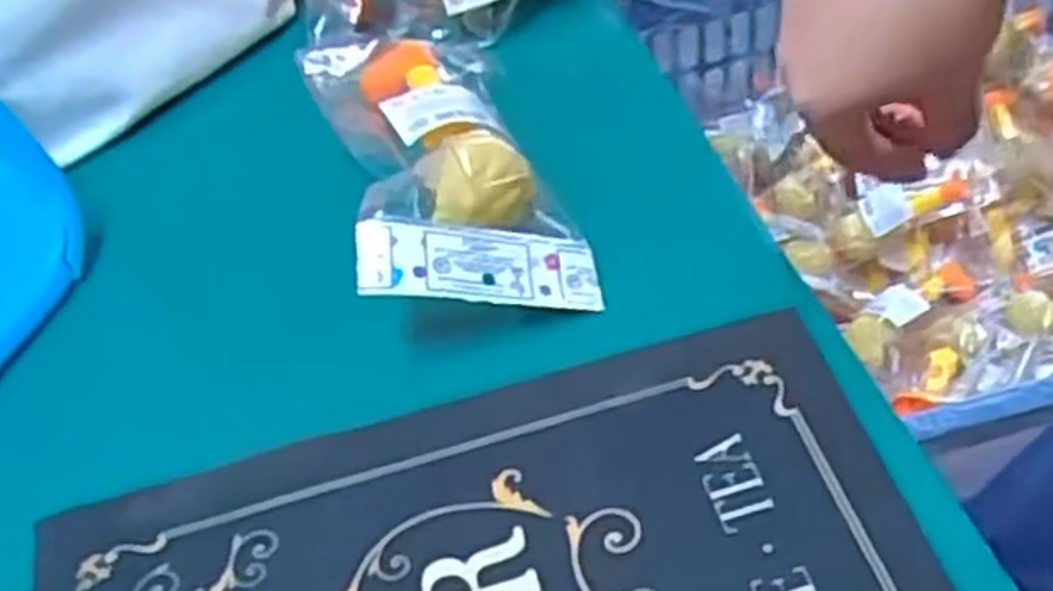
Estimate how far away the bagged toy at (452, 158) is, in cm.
44.7
